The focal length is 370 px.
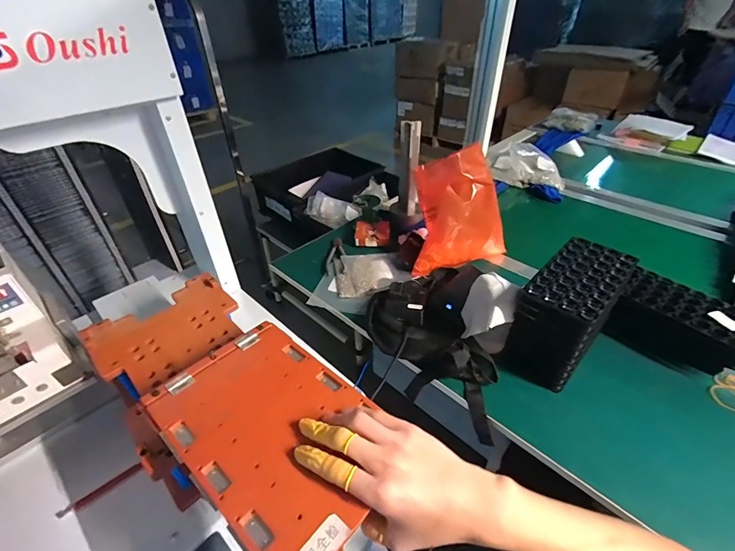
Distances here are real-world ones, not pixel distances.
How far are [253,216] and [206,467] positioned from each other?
132.7cm

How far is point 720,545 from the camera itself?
1.315 feet

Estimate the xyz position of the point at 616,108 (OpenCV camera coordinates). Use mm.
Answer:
(1446, -969, 2125)

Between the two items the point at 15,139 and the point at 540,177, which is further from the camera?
the point at 540,177

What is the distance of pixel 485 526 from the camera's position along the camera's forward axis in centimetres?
29.8

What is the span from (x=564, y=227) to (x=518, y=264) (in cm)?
30.2

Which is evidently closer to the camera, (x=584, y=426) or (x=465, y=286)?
(x=584, y=426)

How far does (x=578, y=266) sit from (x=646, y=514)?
0.32m

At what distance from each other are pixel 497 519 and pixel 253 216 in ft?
4.74

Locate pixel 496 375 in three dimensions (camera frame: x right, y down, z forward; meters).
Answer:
(0.198, 0.153, 0.560)

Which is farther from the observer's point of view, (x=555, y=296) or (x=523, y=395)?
(x=523, y=395)

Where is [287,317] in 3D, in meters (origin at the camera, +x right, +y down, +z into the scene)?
(-0.361, 0.188, 1.655)

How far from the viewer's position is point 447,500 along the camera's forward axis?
0.30 metres

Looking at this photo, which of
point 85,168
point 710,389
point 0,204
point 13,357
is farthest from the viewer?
point 85,168

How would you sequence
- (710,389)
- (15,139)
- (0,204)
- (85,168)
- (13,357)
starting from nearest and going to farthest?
(13,357) → (15,139) → (710,389) → (0,204) → (85,168)

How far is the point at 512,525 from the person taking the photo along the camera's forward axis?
0.993 ft

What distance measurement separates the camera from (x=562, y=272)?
1.760 ft

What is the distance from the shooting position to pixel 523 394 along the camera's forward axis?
567 millimetres

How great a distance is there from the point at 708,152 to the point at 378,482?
141.2 cm

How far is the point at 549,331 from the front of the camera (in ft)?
1.69

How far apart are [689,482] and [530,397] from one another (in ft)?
0.65

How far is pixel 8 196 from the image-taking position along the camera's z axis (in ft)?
3.31

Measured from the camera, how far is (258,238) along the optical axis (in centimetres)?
158.3
